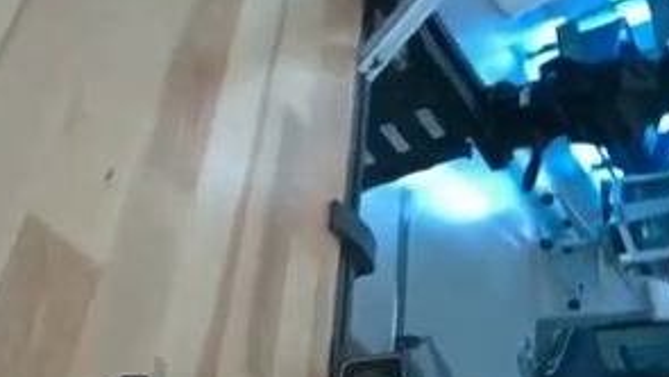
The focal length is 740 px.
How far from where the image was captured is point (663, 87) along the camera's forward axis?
0.798 m

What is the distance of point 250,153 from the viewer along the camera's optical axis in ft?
1.539

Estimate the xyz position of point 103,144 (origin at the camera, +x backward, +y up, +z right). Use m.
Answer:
(-0.357, 0.023, -0.115)

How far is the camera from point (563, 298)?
4.102 meters

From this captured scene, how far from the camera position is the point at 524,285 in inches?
143.74

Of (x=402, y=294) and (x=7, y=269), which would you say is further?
(x=402, y=294)

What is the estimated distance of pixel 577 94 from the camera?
2.693ft

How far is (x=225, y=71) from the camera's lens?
0.477 metres

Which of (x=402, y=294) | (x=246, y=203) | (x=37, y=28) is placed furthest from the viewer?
(x=402, y=294)

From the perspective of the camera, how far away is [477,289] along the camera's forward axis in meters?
3.129

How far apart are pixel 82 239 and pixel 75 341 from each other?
0.162ft

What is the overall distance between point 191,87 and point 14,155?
0.488ft

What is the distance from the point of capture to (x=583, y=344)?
89.31 inches

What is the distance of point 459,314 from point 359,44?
2336mm

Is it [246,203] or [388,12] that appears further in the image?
[388,12]

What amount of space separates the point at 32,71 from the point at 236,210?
14.9 centimetres

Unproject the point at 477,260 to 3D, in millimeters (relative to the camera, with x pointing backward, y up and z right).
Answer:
(-3235, -308, 583)

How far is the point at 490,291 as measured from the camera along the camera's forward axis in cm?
324.5

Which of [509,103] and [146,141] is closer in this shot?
[146,141]

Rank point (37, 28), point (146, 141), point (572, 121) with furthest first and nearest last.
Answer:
point (572, 121), point (146, 141), point (37, 28)

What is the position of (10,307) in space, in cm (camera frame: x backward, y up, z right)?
(-27.7, -4.7, -13.0)

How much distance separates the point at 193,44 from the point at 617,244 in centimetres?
403.8

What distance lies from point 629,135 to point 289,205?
46.2 centimetres
